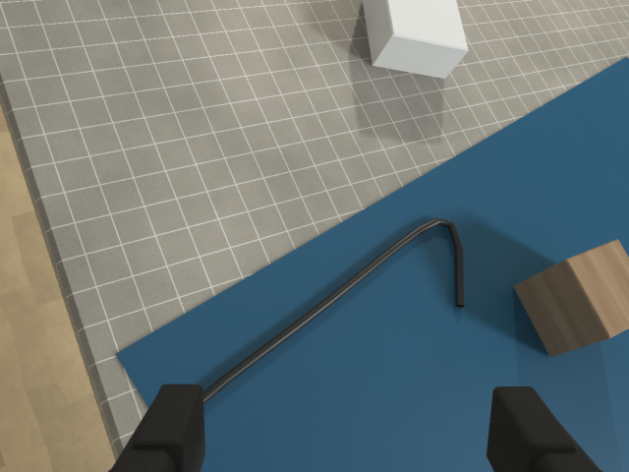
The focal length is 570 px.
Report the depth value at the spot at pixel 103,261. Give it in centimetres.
Its depth is about 21.4 cm.
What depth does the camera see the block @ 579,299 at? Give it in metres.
Somewhere near 0.243 m.
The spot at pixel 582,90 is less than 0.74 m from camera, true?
Yes.
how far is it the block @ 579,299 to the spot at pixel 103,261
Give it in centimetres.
Just about 19.4 cm.
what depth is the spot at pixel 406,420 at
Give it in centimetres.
It's 22.9 cm away.
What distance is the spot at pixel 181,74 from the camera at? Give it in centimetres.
Roughly 25.9 cm from the viewpoint.
